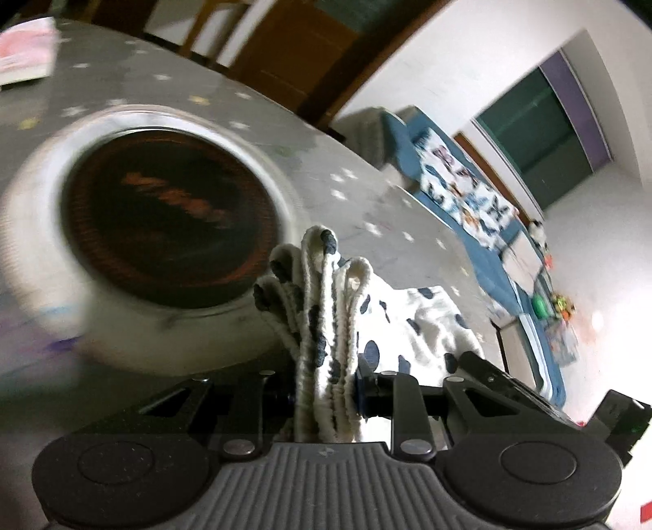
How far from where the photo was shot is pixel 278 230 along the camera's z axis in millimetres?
325

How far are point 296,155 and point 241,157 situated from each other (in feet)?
0.363

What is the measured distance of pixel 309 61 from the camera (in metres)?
1.781

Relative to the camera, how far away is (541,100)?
2074 mm

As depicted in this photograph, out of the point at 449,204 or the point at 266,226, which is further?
the point at 449,204

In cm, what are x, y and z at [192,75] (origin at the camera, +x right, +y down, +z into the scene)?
(-22.7, -35.5, 38.2)

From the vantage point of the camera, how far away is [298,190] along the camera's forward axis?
0.386 meters

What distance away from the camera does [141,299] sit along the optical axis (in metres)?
0.194

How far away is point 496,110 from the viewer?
2.308 m

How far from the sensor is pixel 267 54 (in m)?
1.720

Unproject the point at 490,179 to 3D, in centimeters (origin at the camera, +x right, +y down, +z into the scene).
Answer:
(148.8, -97.8, 237.5)

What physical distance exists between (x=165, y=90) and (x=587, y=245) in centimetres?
382.2

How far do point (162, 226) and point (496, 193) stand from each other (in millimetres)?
2536

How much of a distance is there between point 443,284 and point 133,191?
1.615ft

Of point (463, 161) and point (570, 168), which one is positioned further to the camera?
point (570, 168)

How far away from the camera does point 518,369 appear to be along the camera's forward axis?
6.792ft

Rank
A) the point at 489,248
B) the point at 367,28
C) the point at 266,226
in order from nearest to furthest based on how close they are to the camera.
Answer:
the point at 266,226
the point at 367,28
the point at 489,248

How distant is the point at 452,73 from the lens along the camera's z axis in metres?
1.589

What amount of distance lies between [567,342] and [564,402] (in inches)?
22.74

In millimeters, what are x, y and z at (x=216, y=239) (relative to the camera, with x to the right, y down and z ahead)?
(-103, -44, 268)

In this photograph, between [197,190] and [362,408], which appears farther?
[197,190]

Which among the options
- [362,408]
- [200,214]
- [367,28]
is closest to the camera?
[362,408]

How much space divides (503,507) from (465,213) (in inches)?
94.45
